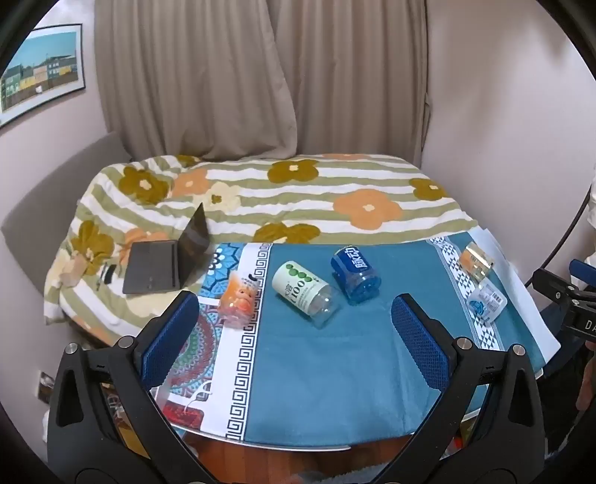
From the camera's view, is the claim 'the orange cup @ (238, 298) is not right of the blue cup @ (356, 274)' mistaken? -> No
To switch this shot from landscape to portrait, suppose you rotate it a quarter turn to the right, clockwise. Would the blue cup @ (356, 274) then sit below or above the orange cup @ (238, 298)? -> Below
